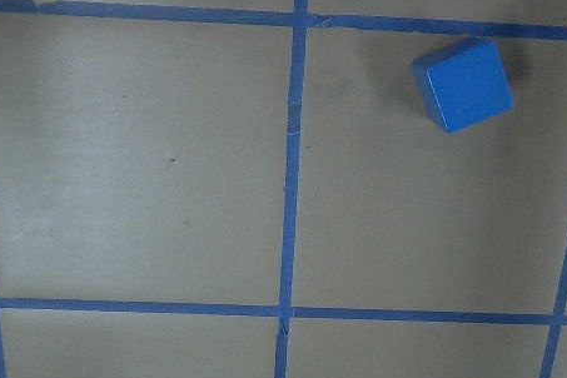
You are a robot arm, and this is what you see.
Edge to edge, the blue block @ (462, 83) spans 5.5 cm.
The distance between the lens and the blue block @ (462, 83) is 38.9 cm.
